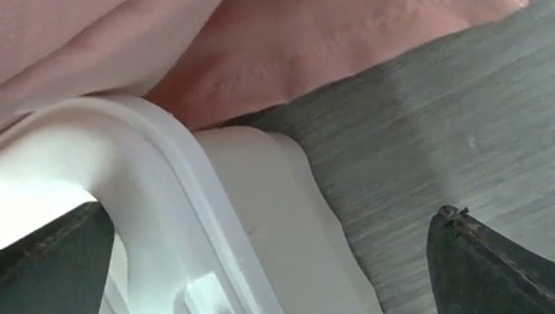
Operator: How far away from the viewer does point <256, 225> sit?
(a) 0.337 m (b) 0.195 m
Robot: b
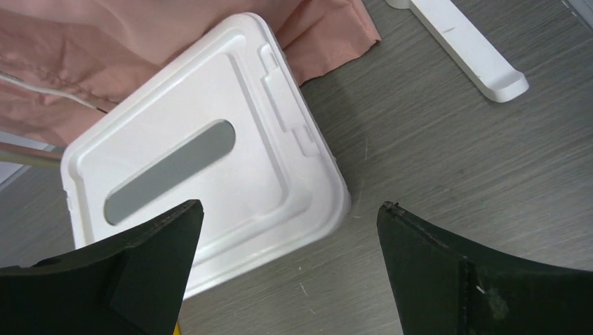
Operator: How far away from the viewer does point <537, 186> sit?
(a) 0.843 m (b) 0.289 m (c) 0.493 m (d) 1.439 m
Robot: b
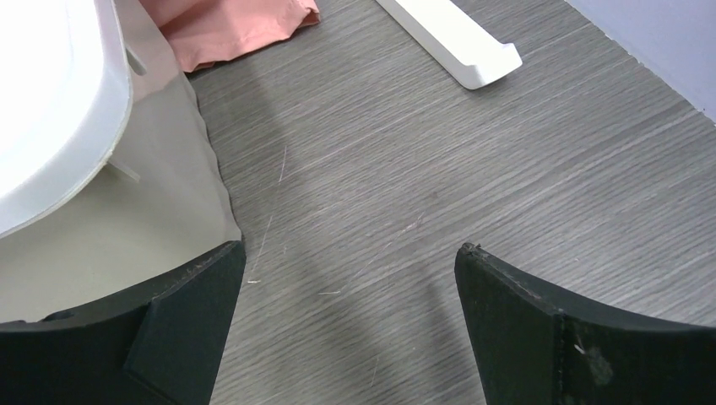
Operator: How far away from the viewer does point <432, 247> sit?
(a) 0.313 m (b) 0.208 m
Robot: b
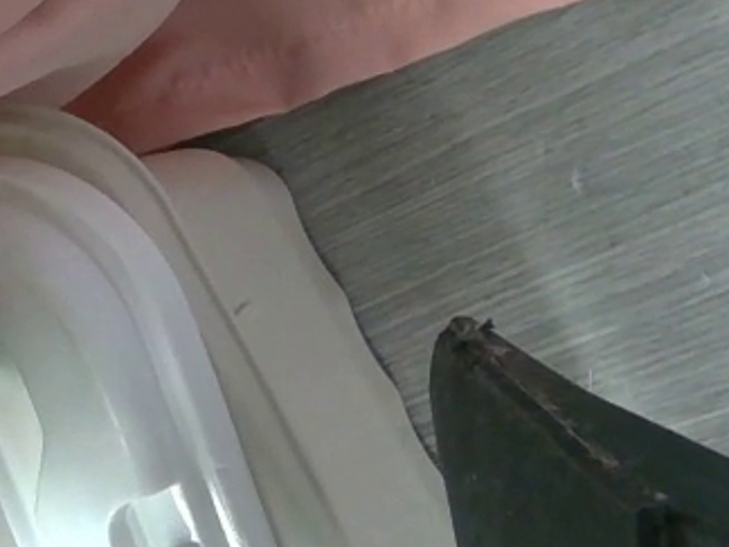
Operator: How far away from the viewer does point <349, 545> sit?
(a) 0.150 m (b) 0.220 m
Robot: a
